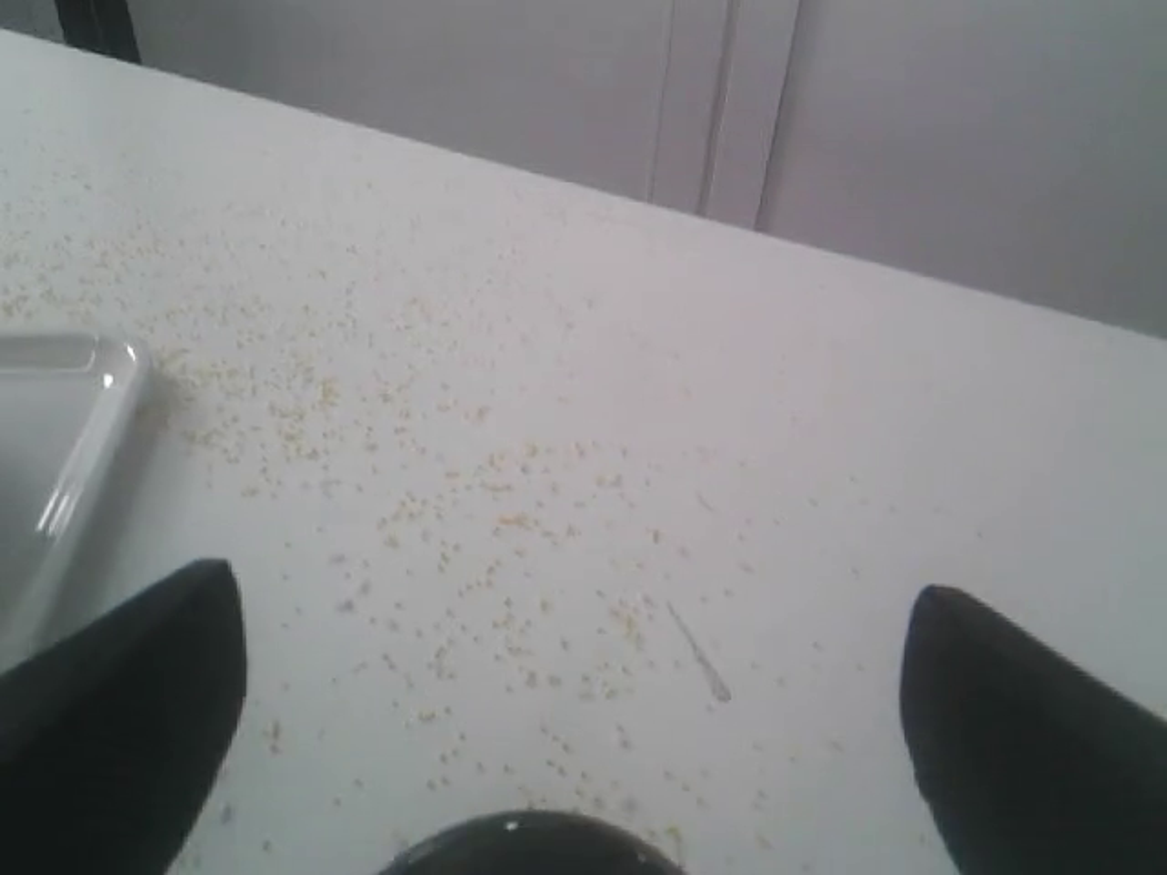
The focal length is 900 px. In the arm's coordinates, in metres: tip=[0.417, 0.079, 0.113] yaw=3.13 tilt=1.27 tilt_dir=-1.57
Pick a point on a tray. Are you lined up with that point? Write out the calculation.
Tray: at (70, 383)
Going straight down, the gripper lands at: (588, 866)
Offset right in the image: about -0.202 m
Offset up in the image: about 0.214 m
Image right, in the arm's axes = (cos(yaw), sin(yaw)) = (cos(3.13), sin(3.13)) = (-1.000, 0.012)
Image up, in the arm's axes = (-sin(yaw), cos(yaw)) = (-0.012, -1.000)
Move = offset right * image right + offset up * image up = -0.202 * (-1.000, 0.012) + 0.214 * (-0.012, -1.000) = (0.199, -0.216) m
Target = tip + move = (0.417, 0.079) + (0.199, -0.216) = (0.616, -0.137) m
Distance to move = sqrt(0.199^2 + (-0.216)^2) = 0.294 m
Lined up (within 0.02 m)? 0.294 >= 0.02, so no
